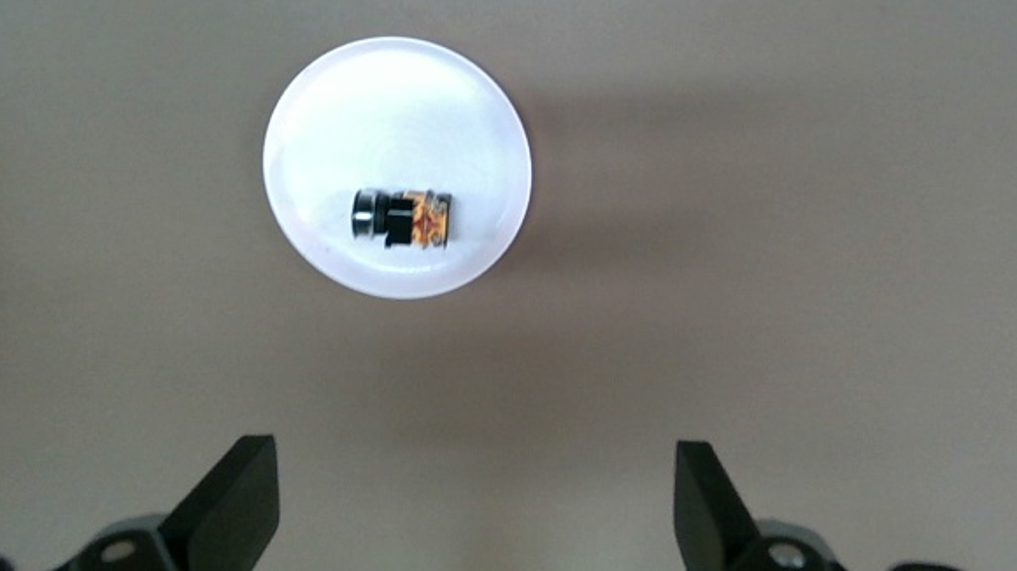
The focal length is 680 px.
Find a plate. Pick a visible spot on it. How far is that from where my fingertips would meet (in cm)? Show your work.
Where the fingertips would meet: pixel (482, 458), depth ≈ 16.4 cm
Plate: pixel (391, 112), depth ≈ 47.3 cm
Forward = object depth − fingertip depth = 47.3 − 16.4 = 30.9 cm
Right of the fingertips ≈ -8.3 cm
Down from the fingertips ≈ -12.8 cm
Total distance = √(forward² + right² + down²) = √(30.9² + (-8.3)² + (-12.8)²) = 34.5 cm
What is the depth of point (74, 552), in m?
0.581
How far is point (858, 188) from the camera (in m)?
0.488
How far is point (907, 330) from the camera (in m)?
0.519
